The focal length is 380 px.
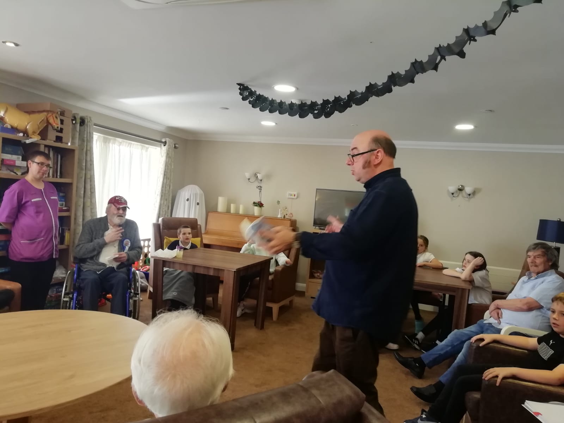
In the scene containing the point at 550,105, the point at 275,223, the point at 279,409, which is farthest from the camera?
the point at 275,223

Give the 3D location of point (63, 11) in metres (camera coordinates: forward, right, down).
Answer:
(1.99, -1.14, -1.05)

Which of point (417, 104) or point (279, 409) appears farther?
point (417, 104)

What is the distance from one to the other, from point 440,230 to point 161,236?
11.7 ft

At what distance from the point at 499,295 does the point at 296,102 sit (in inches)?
108

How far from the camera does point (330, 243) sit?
51.5 inches

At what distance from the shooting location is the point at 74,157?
3668 mm

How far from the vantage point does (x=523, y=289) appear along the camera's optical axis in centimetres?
260

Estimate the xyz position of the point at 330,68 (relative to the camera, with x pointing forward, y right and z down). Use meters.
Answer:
(2.50, 0.32, -0.94)

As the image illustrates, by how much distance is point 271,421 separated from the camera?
30.9 inches

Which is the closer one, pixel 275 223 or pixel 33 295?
pixel 33 295

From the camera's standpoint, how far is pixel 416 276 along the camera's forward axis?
3.38m

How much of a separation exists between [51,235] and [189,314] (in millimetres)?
2773

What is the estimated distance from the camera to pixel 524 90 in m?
2.65

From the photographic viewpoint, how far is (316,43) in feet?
6.93

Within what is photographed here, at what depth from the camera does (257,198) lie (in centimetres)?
584

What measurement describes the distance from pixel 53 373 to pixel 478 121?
385cm

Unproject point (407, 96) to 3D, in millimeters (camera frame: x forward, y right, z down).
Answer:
(3000, 993, -909)

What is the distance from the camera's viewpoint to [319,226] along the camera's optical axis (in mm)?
5418

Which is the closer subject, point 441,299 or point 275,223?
point 441,299

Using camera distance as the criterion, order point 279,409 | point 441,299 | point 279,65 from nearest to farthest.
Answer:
1. point 279,409
2. point 279,65
3. point 441,299

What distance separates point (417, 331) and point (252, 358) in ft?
6.03

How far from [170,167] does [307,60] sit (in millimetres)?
3589
